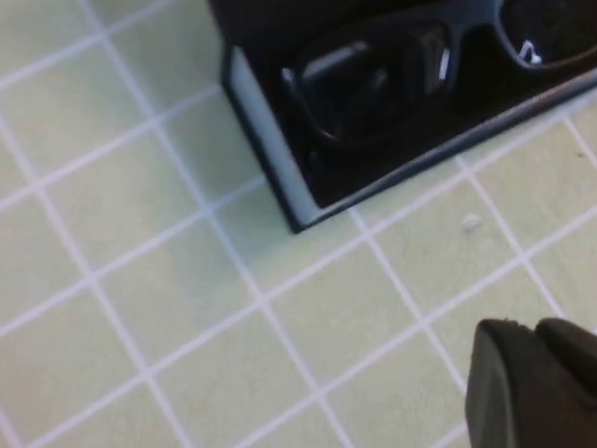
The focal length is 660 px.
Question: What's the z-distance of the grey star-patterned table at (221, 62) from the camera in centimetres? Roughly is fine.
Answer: Grey star-patterned table not visible.

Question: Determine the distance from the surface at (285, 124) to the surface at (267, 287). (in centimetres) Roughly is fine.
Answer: 6 cm.

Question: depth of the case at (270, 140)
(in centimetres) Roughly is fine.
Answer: 24 cm.

